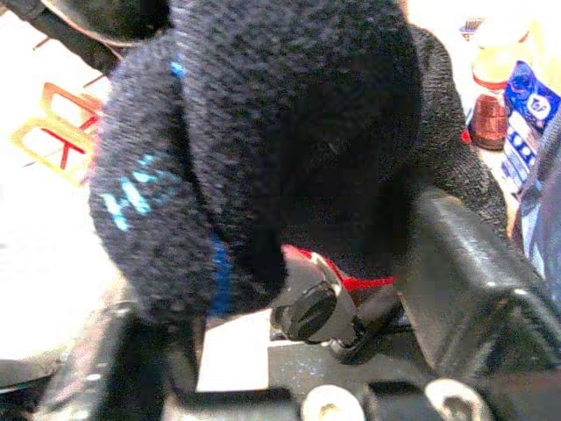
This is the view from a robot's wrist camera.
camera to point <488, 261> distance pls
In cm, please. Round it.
6 cm.
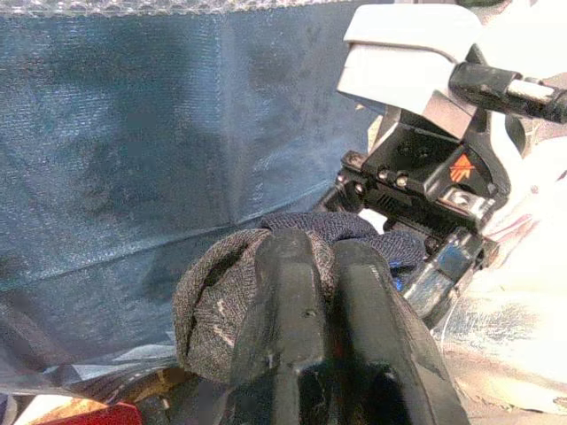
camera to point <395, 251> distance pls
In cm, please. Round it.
12 cm.
